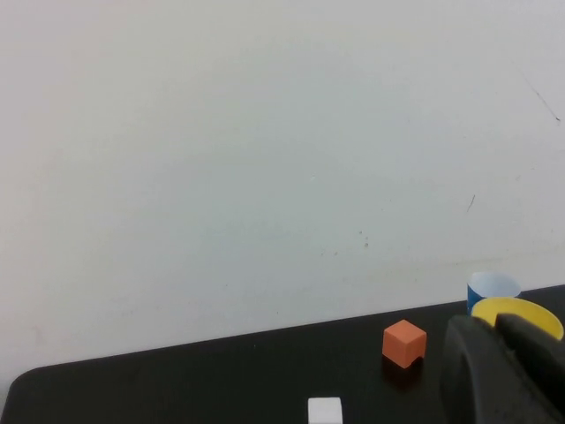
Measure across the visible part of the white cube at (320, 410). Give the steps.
Real span ≈ 3.2 cm
Endpoints: (308, 410), (341, 410)
Apparent span = 341 − 308 = 33 px
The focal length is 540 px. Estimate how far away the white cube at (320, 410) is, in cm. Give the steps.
Depth = focal length × real span ÷ apparent span = 540 × 3.2 ÷ 33 = 52.4 cm
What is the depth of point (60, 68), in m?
0.521
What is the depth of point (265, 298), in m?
0.693
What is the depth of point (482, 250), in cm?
76.7
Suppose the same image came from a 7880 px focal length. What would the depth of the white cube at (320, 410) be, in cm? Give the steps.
Depth = focal length × real span ÷ apparent span = 7880 × 3.2 ÷ 33 = 764.1 cm
